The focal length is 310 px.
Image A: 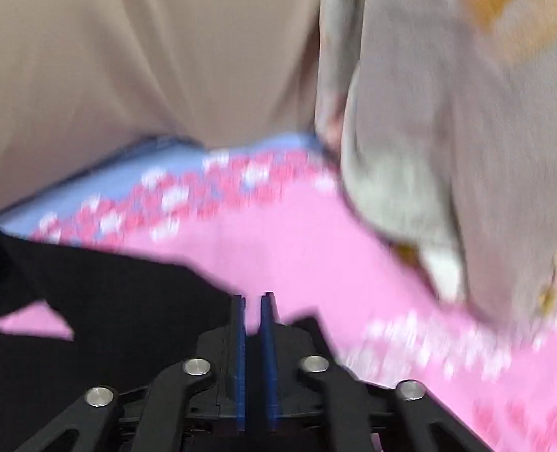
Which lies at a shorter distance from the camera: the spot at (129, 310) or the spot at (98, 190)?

Of the spot at (98, 190) and the spot at (129, 310), the one nearer the lens is the spot at (129, 310).

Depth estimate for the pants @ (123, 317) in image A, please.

The depth of the pants @ (123, 317) in image A is 24.3 cm.

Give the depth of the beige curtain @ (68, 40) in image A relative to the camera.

Looking through the camera, the beige curtain @ (68, 40) in image A is about 25.3 cm away.

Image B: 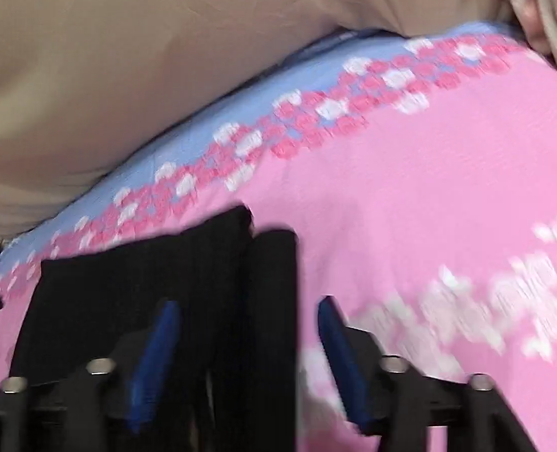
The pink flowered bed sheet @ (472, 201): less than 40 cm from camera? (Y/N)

Y

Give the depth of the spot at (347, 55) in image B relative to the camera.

From where the picture was taken, the spot at (347, 55) in image B is about 39.3 cm away.

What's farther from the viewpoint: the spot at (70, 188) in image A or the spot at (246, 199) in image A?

Of the spot at (70, 188) in image A and the spot at (246, 199) in image A, the more remote from the camera is the spot at (70, 188) in image A.

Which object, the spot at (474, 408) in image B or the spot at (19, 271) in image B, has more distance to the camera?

Looking at the spot at (474, 408) in image B and the spot at (19, 271) in image B, the one further back is the spot at (19, 271) in image B.

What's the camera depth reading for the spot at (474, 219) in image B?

The distance between the lens and the spot at (474, 219) in image B is 18.1 cm.

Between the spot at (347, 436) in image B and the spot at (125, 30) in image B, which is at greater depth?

Depth comparison of the spot at (347, 436) in image B and the spot at (125, 30) in image B: the farther is the spot at (125, 30) in image B.

